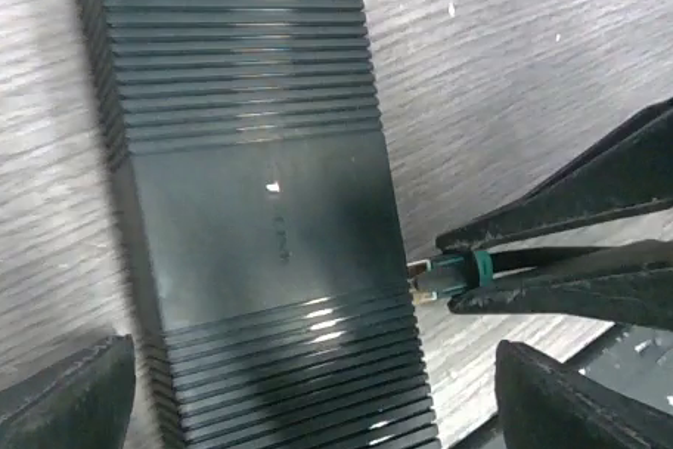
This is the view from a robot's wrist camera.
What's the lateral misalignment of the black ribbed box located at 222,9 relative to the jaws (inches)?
From here, 0.8 inches left.
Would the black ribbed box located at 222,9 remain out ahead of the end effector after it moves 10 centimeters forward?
no
